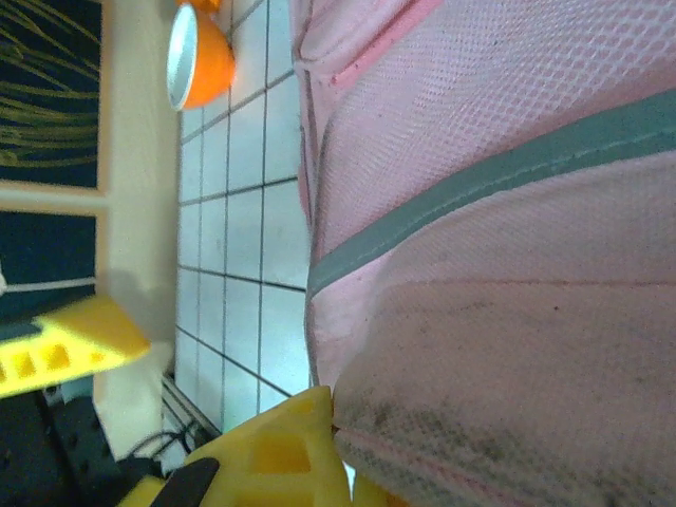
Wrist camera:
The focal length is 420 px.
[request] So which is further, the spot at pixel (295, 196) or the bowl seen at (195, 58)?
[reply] bowl seen at (195, 58)
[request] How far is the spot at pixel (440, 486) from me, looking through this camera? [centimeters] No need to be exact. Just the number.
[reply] 6
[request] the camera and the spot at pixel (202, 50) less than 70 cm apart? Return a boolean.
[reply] true
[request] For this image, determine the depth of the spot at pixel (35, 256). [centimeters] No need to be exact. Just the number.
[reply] 64
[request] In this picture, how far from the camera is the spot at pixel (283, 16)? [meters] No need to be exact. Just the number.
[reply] 0.40
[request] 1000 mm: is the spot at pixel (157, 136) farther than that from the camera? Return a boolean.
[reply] false
